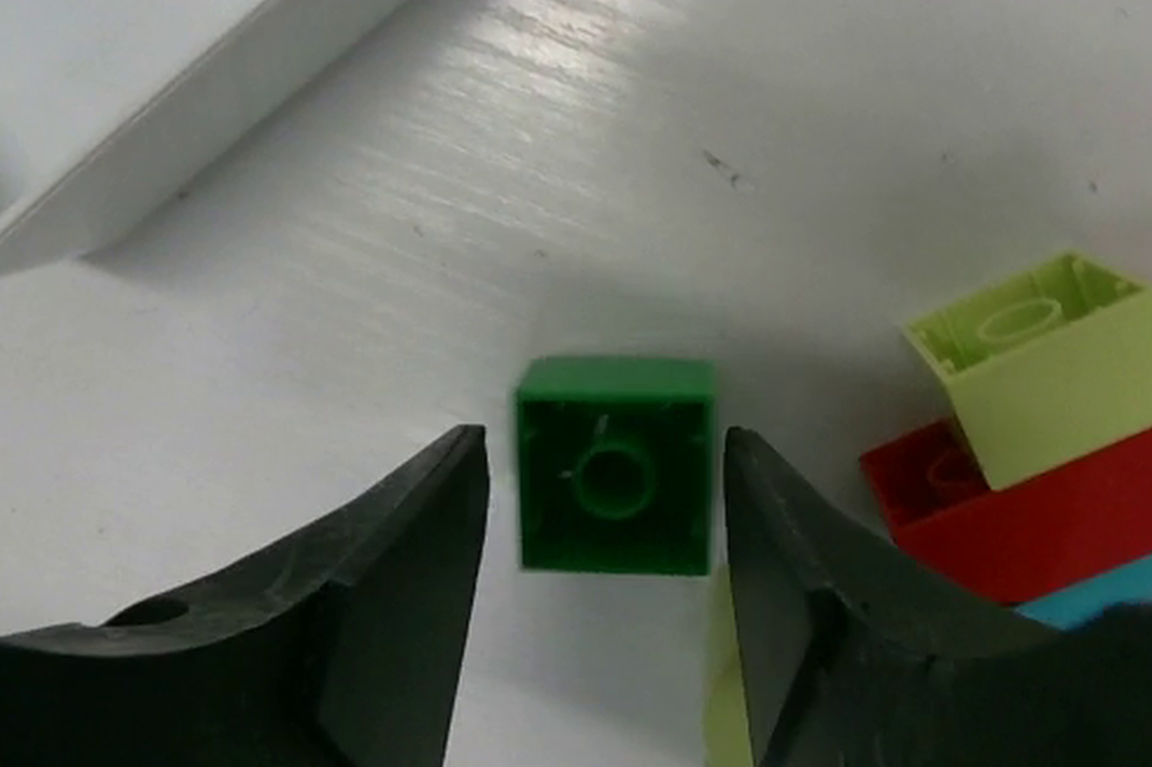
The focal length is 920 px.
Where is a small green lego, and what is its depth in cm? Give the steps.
Position in the image: (609, 427)
Edge pixels: (610, 572), (616, 358)
Span in the image = √((616 - 610)² + (572 - 358)²) = 214 px
Actual span ≈ 3.5 cm
Distance from the camera = focal length × actual span / span in the image = 920 × 3.5 / 214 = 15.0 cm
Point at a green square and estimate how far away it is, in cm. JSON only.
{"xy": [1062, 362], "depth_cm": 12.7}
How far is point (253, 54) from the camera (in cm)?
12.2
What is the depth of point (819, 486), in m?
0.167
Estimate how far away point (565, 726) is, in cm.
18.3
